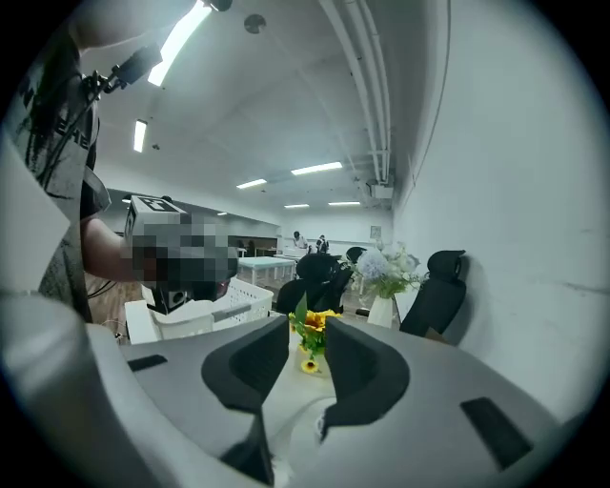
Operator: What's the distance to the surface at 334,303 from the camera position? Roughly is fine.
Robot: roughly 1.5 metres
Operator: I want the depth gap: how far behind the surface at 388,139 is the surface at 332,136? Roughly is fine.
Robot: roughly 1.2 metres
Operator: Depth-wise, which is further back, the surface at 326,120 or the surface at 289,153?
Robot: the surface at 289,153
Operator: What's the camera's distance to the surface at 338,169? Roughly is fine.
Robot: roughly 4.1 metres
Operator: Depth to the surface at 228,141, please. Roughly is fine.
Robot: roughly 3.0 metres
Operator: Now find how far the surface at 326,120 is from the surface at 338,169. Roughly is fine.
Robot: roughly 1.8 metres
